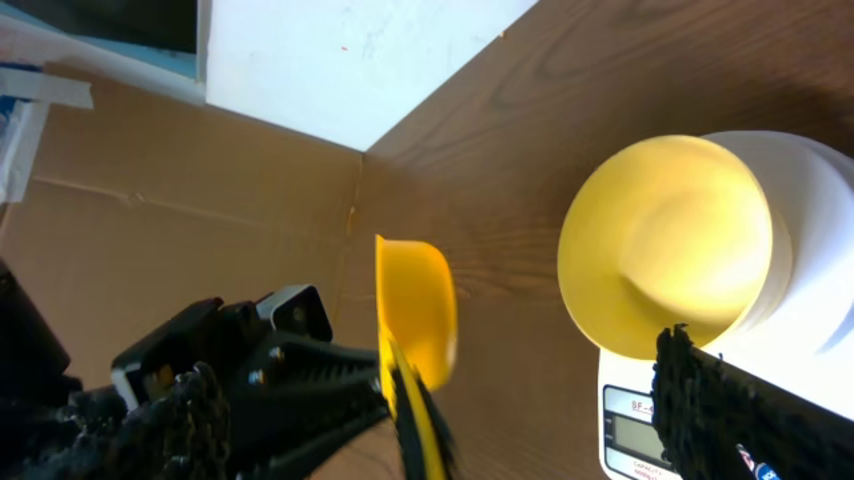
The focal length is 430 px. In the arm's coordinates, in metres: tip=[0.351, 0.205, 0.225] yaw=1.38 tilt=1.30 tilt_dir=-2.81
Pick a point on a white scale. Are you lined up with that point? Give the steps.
White scale: at (793, 348)
Going straight down, the gripper lands: right of the picture
Gap right in the picture ≈ 0.000 m
Gap up in the picture ≈ 0.043 m
Picture right, in the arm's axes = (cos(yaw), sin(yaw)) = (cos(1.38), sin(1.38)) = (0.190, 0.982)
Picture up, in the arm's axes = (-sin(yaw), cos(yaw)) = (-0.982, 0.190)
Move = gap right * picture right + gap up * picture up = 0.000 * (0.190, 0.982) + 0.043 * (-0.982, 0.190) = (-0.042, 0.008) m
New position = tip + move = (0.351, 0.205) + (-0.042, 0.008) = (0.309, 0.213) m
Length of the move = sqrt((-0.042)^2 + 0.008^2) = 0.043 m
Lined up (within 0.02 m)? 0.043 >= 0.02, so no
